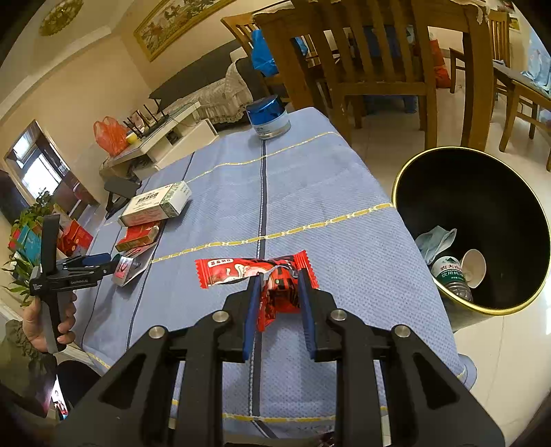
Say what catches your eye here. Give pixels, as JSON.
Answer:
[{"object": "crinkly red wrapper", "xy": [241, 271]}]

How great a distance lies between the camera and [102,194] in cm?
234.0

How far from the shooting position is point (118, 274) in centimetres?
22.8

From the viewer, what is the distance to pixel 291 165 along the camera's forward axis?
0.270 m

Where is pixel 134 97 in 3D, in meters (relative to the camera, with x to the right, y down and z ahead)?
(-2.371, -2.055, 2.435)

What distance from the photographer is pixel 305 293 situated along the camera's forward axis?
93 millimetres

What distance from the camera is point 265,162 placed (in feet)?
0.982

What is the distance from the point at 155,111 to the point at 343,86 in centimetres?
321.0

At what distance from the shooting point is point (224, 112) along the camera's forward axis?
158.5cm

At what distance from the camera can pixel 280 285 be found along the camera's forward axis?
0.117 m

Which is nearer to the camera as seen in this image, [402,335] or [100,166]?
[402,335]

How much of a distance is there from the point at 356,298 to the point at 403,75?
0.690 metres

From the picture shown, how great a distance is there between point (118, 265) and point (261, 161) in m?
0.267

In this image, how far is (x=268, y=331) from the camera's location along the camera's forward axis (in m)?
0.143

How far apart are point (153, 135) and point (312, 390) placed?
1.417 metres

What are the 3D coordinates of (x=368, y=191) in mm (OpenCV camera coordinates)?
(90, -30, 196)

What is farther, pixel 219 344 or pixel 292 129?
pixel 292 129

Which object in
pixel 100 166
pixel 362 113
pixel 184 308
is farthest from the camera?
pixel 100 166
